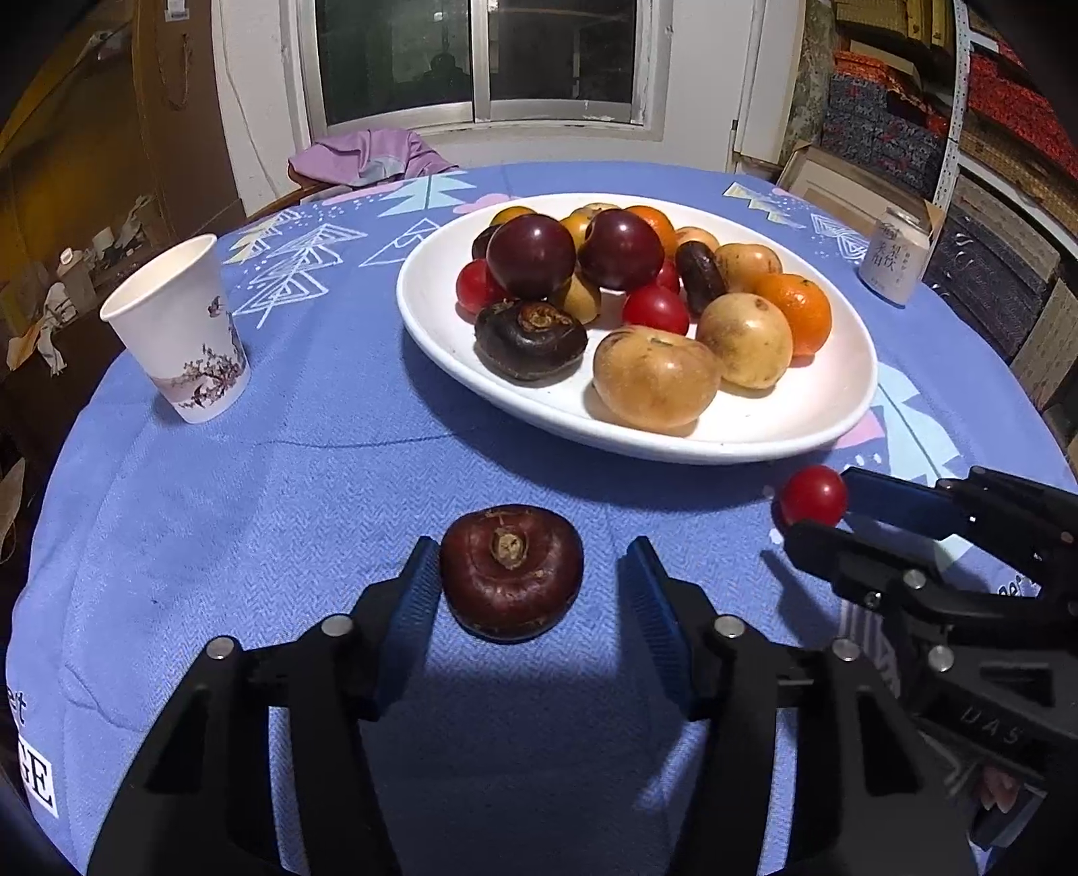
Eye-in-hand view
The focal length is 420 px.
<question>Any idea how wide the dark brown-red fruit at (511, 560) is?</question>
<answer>roughly 1.6 inches</answer>
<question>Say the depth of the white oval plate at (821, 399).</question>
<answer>roughly 6.3 inches</answer>
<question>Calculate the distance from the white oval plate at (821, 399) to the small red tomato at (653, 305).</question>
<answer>roughly 3.7 inches</answer>
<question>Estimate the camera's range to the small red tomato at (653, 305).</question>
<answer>roughly 6.8 inches</answer>
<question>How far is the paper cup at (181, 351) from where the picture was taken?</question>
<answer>roughly 5.5 inches</answer>
